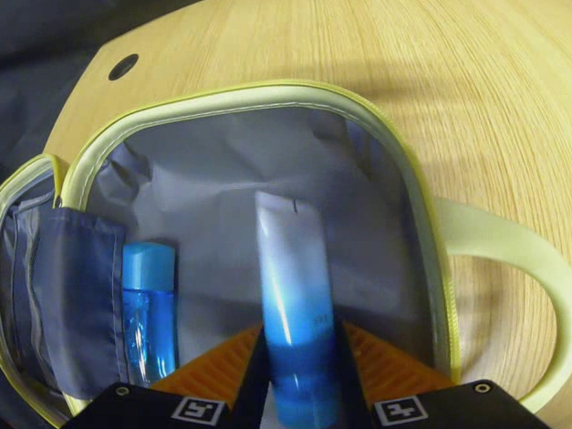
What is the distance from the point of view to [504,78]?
14.4cm

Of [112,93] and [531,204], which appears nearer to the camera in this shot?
[531,204]

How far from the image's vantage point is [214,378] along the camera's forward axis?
9.6 centimetres

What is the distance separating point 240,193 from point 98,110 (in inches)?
9.77

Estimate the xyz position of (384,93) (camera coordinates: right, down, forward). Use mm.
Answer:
(65, -91, 172)

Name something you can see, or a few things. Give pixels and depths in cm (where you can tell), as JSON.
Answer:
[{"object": "table", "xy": [535, 89], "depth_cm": 13.3}, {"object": "blue bottle", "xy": [148, 308], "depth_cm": 15.5}, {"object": "suitcase", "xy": [253, 100], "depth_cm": 13.8}, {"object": "white-and-blue tube", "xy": [289, 272]}]

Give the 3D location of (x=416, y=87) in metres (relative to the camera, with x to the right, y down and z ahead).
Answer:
(0.087, -0.097, 0.165)

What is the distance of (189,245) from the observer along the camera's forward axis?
18.7 cm

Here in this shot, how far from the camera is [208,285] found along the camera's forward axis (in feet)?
0.58

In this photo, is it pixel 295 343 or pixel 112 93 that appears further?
pixel 112 93

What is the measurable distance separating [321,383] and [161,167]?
0.18 m

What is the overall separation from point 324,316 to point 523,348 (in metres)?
0.12

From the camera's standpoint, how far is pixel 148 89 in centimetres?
25.2

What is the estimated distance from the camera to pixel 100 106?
274mm

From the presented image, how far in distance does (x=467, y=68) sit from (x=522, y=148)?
3.13 inches

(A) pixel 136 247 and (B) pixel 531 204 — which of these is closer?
(B) pixel 531 204

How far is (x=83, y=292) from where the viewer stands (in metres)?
0.13

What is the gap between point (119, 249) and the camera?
16.6cm
